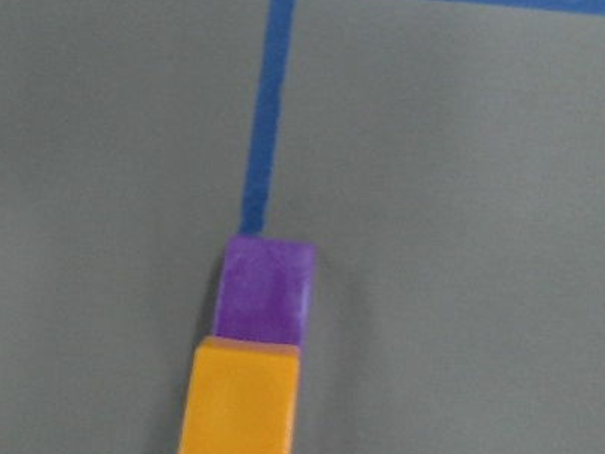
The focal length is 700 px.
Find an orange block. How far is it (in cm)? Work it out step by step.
Location: (242, 394)
Endpoints: (183, 428), (290, 440)
Size in pixels = sqrt((290 - 183)^2 + (440 - 428)^2) = 108 px
True size: about 3.4 cm
Distance = focal length * true size / size in pixels = 700 * 3.4 / 108 = 22.0 cm
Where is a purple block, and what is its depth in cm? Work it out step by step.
Location: (269, 273)
Endpoints: (221, 283), (307, 297)
Size in pixels = sqrt((307 - 221)^2 + (297 - 283)^2) = 87 px
True size: about 3.2 cm
Distance = focal length * true size / size in pixels = 700 * 3.2 / 87 = 25.7 cm
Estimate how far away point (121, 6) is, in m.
0.287
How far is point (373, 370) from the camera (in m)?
0.270
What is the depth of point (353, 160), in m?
0.276
